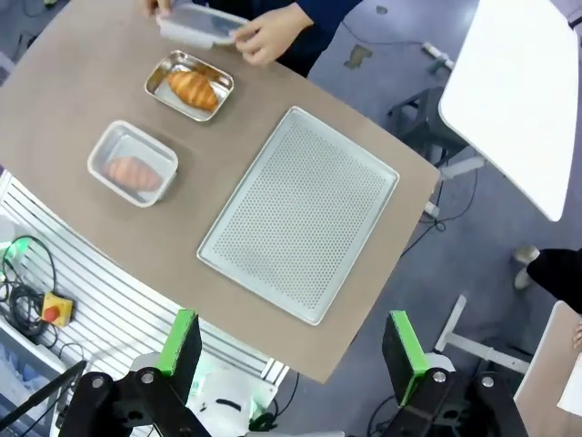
1. If held right in front of the wrist camera, which would block less of the view, the golden ridged croissant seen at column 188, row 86 or the perforated metal tray seen at column 287, row 237?
A. the perforated metal tray B. the golden ridged croissant
B. the golden ridged croissant
2. With the golden ridged croissant in the right hand and the perforated metal tray seen at column 287, row 237 in the left, each pinched across its width, which hand has the smaller gap between its fingers, left arm or right arm?
A. right arm B. left arm
A. right arm
